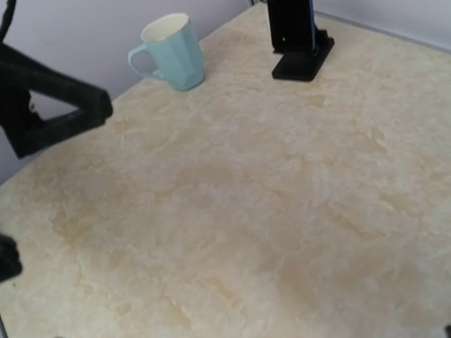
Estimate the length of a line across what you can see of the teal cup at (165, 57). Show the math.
Physical size ≈ 12.1 cm
Endpoints: (151, 22), (179, 89)
Size in pixels = √((179 − 151)² + (89 − 22)²) = 73 px
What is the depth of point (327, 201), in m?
0.45
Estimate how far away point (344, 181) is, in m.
0.46
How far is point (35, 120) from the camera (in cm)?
21.7
